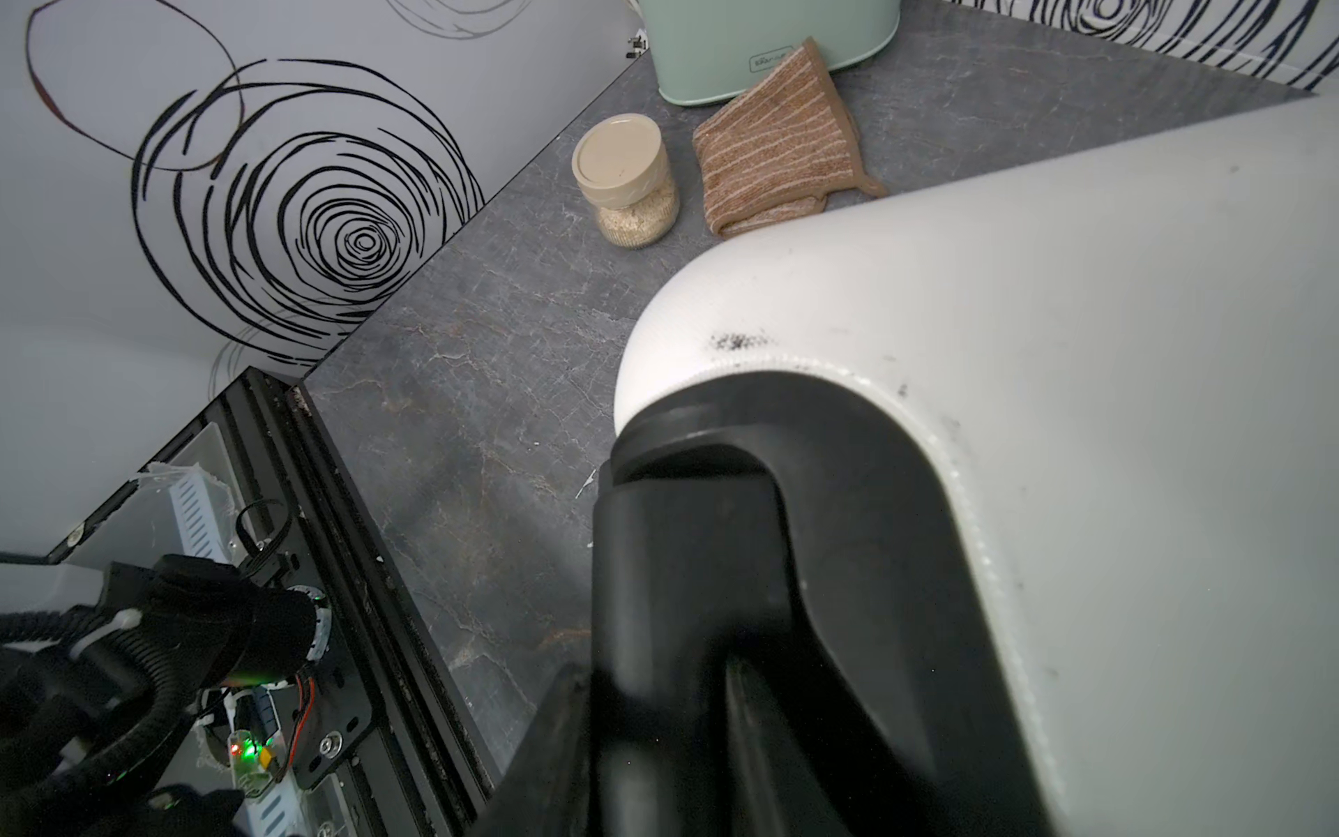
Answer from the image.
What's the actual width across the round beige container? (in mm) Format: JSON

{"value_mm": 75}

